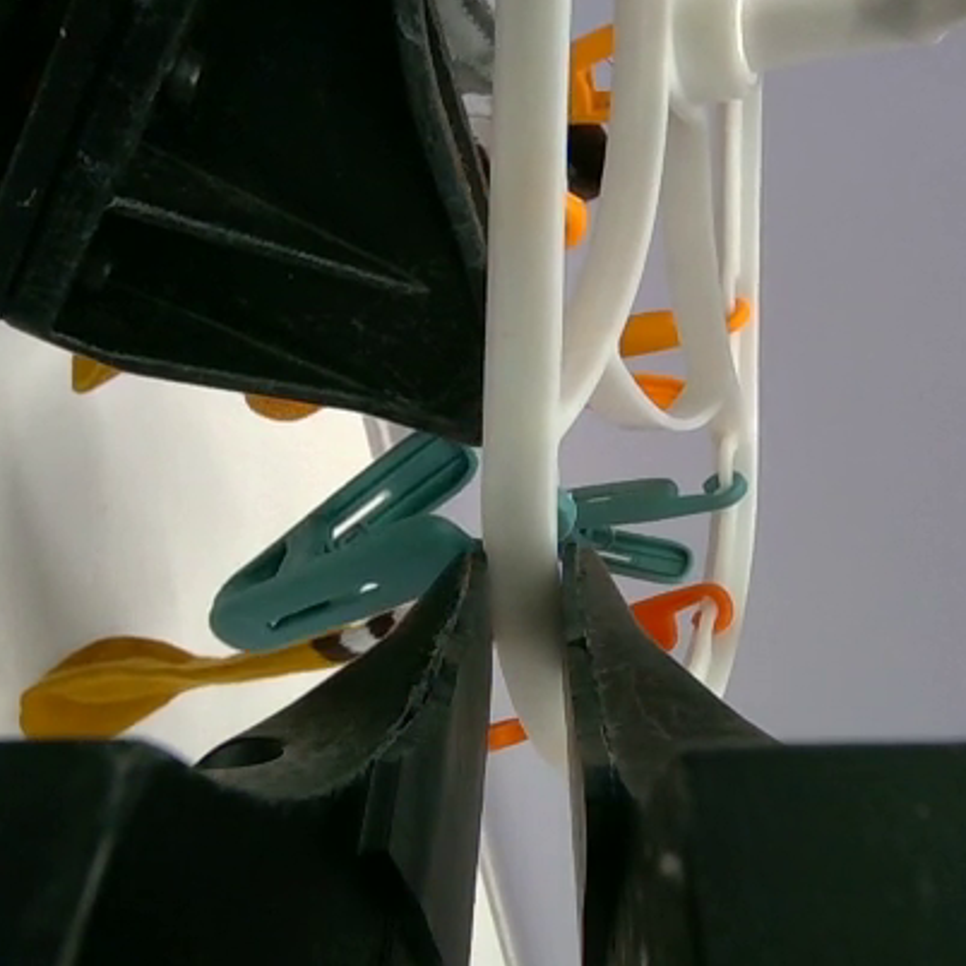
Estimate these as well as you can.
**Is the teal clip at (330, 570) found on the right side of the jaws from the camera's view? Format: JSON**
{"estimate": false}

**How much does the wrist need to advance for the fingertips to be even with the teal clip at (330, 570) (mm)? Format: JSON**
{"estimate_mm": 8}

